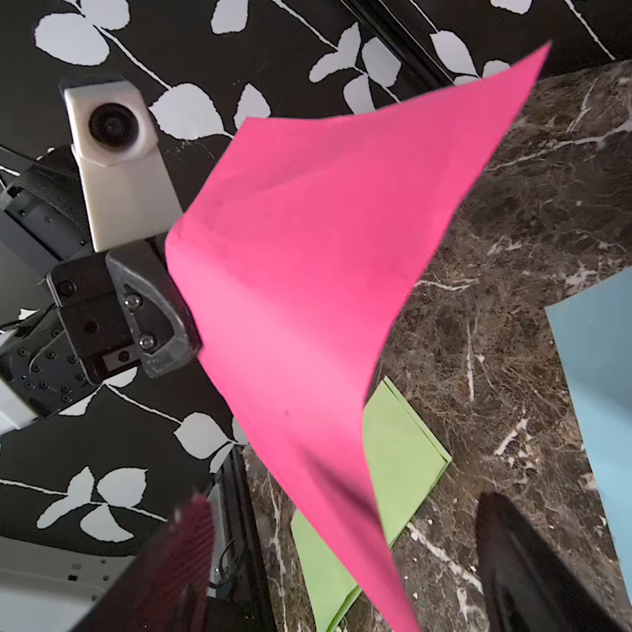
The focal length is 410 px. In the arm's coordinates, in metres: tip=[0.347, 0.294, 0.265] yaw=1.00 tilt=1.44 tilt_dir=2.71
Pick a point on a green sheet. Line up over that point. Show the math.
Green sheet: pixel (408, 459)
Going straight down, the gripper lands: right of the picture
Offset right in the picture ~ -0.175 m
Offset up in the picture ~ 0.185 m
Picture right, in the arm's axes = (cos(yaw), sin(yaw)) = (cos(1.00), sin(1.00)) = (0.540, 0.841)
Picture up, in the arm's axes = (-sin(yaw), cos(yaw)) = (-0.841, 0.540)
Move = offset right * picture right + offset up * picture up = -0.175 * (0.540, 0.841) + 0.185 * (-0.841, 0.540) = (-0.250, -0.047) m
New position = tip + move = (0.347, 0.294) + (-0.250, -0.047) = (0.097, 0.247) m
Length of the move = sqrt((-0.250)**2 + (-0.047)**2) = 0.254 m
Lined up already (within 0.02 m)? 0.254 >= 0.02, so no
